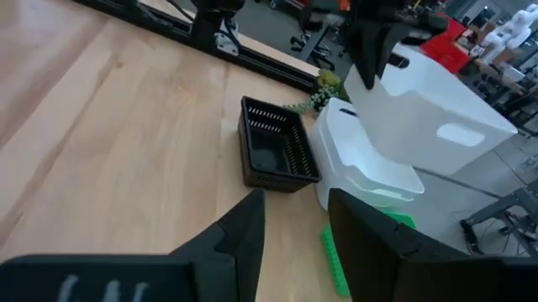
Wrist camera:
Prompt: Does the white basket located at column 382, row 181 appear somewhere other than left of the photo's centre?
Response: yes

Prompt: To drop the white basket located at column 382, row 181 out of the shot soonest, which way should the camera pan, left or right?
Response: left

